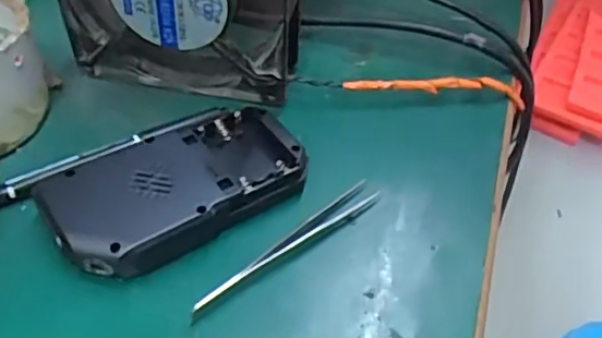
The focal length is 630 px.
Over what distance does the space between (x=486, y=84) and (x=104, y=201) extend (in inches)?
8.42

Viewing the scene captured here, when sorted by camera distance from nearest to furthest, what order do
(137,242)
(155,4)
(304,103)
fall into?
(137,242) < (155,4) < (304,103)

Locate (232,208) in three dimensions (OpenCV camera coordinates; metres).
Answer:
(-0.031, 0.018, 0.284)

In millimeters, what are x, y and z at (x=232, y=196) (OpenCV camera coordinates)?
(-30, 12, 280)

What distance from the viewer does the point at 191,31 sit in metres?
0.322

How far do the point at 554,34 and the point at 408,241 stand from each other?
1489mm

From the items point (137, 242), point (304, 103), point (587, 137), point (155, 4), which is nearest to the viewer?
point (137, 242)

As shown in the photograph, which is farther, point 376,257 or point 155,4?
point 155,4

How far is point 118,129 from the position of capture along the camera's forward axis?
0.336m

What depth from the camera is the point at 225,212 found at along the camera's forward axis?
11.01 inches

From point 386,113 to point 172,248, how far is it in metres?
0.147

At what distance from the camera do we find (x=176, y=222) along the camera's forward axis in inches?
10.52

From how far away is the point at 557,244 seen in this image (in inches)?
58.42

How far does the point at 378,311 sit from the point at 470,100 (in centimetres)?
14.8

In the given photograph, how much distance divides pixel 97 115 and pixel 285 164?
4.51 inches

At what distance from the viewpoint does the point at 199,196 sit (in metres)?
0.277

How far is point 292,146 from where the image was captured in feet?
0.998

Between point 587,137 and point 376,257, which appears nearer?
point 376,257

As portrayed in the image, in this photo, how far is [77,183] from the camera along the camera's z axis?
27.9 centimetres

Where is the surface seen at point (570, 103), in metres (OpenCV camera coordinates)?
(0.586, -0.143, 1.373)

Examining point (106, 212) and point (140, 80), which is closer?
point (106, 212)

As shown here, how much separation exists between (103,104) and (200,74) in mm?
56

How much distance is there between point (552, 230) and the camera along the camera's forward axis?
146.4 cm
